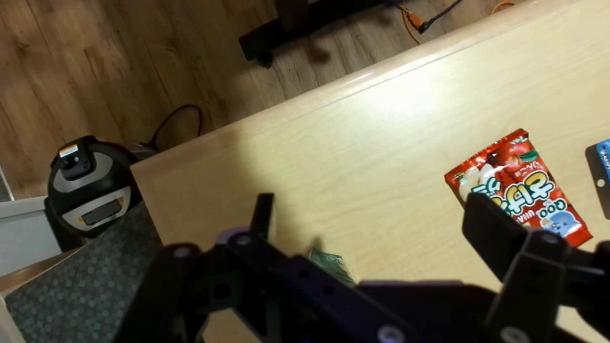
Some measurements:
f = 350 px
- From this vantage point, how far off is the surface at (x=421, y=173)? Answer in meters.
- 0.398 m
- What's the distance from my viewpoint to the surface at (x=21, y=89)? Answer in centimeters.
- 118.0 cm
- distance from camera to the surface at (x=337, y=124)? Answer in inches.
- 15.8 in
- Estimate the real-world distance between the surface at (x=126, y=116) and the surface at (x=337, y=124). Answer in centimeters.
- 100.4 cm
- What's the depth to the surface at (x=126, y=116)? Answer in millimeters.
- 1166 mm
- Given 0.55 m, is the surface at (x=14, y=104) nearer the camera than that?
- no
